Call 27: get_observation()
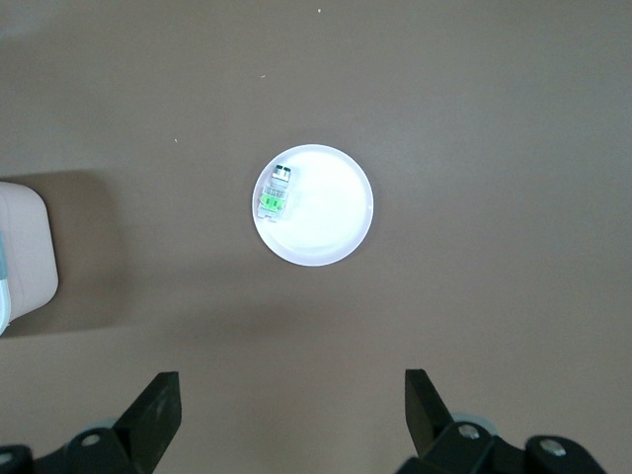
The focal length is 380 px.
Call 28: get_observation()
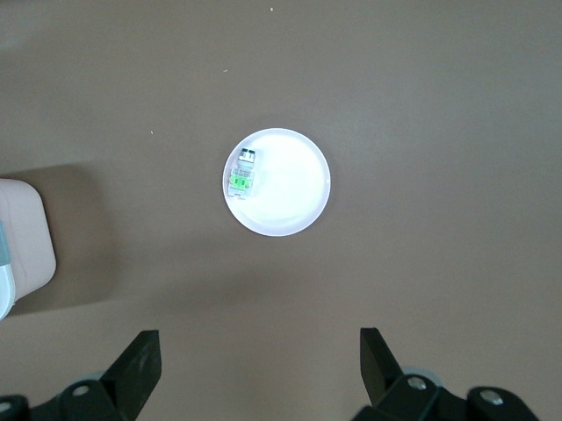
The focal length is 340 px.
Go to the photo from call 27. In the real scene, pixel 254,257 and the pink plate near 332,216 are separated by 13.9 centimeters, point to point.
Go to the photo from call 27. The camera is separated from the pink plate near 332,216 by 59.2 centimeters.
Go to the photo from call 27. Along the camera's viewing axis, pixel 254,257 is 60.7 centimeters out.
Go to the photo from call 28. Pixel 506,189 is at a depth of 58.8 centimeters.
